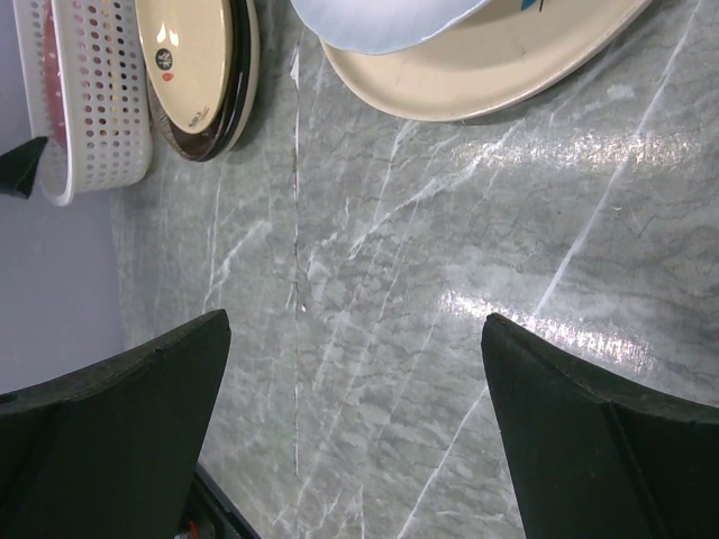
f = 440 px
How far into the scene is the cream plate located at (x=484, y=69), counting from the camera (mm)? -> 181 mm
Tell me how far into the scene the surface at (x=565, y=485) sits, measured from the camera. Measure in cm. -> 8 cm
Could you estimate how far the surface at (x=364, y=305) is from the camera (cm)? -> 27 cm
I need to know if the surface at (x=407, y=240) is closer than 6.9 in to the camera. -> nope
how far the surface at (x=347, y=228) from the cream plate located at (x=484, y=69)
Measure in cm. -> 12 cm
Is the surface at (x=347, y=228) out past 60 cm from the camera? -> nope
